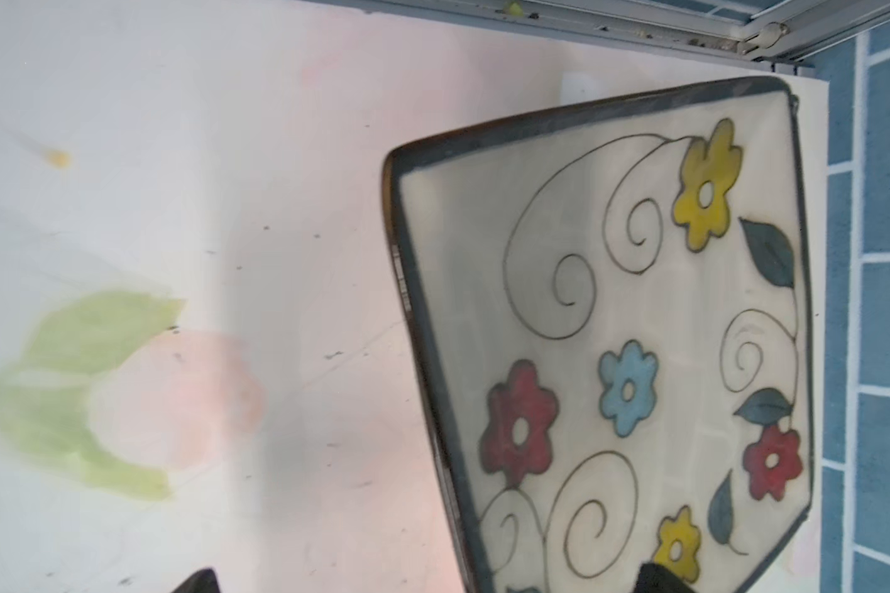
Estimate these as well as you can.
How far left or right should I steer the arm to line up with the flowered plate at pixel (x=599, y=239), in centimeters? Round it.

7 cm right

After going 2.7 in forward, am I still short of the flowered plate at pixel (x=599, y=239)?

yes

